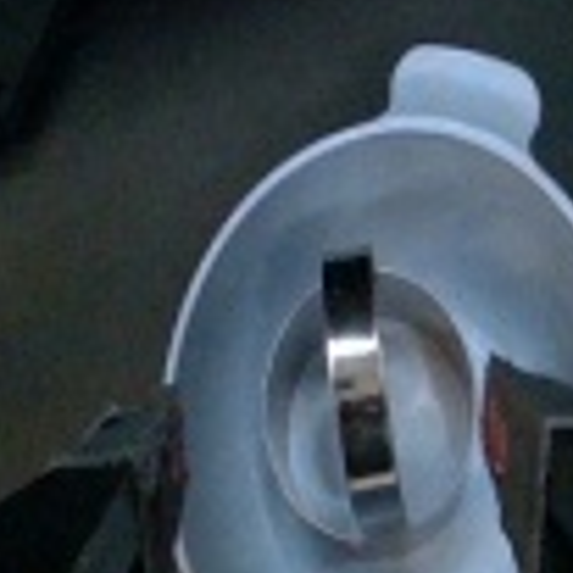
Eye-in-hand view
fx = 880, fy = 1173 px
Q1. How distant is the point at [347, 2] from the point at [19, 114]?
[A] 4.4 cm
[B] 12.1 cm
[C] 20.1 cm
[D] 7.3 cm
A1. B

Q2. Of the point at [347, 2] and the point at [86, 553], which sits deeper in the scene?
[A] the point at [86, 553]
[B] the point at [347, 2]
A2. B

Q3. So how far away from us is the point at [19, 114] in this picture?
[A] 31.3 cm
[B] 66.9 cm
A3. A

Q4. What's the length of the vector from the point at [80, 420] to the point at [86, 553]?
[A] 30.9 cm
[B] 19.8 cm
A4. B

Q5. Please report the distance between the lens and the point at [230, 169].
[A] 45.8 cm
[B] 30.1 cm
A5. B

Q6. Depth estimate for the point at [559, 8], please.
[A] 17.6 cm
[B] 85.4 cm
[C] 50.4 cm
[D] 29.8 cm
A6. D

